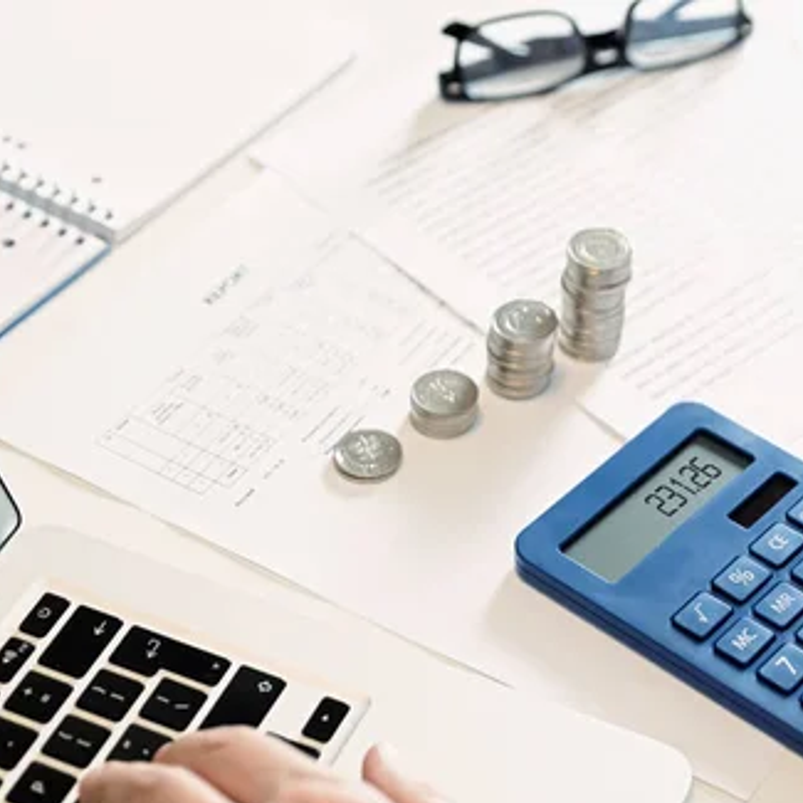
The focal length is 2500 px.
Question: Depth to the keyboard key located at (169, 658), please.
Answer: 62.1 cm

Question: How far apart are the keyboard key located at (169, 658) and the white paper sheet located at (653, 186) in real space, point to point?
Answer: 27.1 cm

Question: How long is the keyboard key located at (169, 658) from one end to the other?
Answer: 2.8 cm

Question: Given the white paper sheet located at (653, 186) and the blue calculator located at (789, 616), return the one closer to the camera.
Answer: The blue calculator

